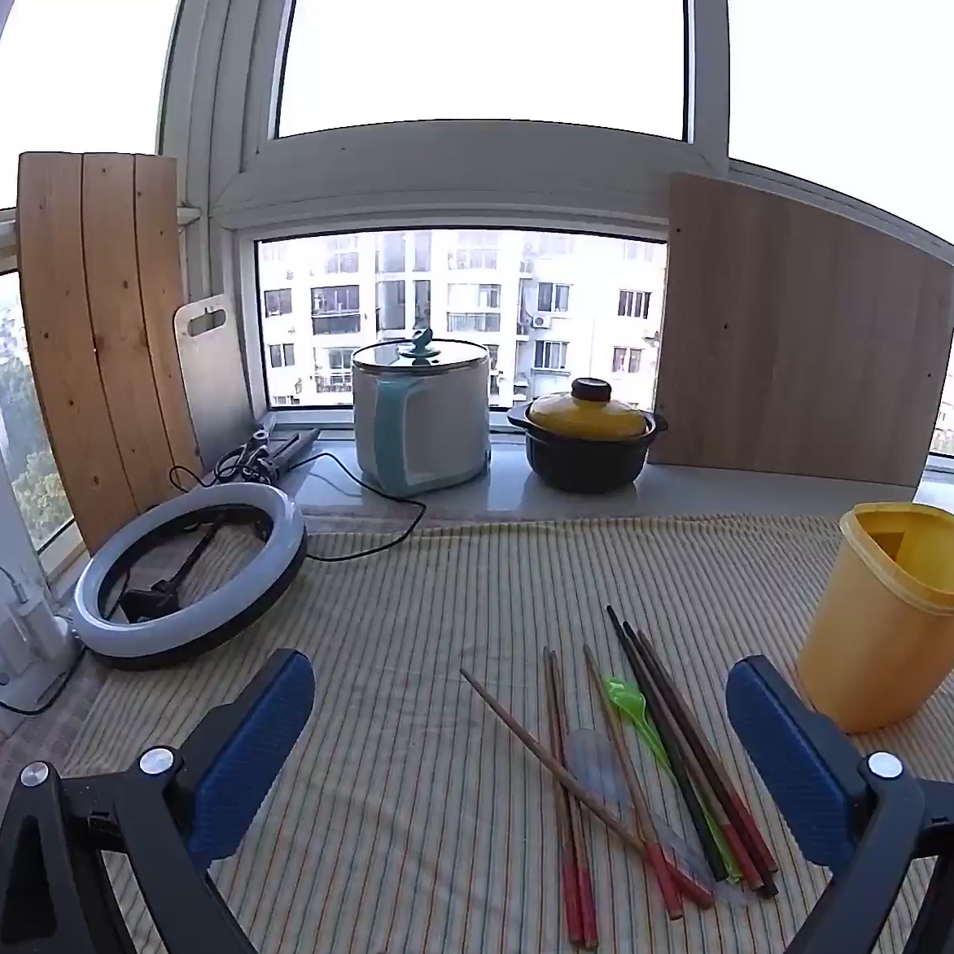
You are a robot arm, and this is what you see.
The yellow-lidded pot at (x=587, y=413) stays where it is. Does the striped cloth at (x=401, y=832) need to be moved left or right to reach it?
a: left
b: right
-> b: right
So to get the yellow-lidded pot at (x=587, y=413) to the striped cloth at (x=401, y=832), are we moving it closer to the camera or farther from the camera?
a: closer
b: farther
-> a: closer
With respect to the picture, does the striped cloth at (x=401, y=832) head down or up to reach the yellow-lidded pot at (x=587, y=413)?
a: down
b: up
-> b: up
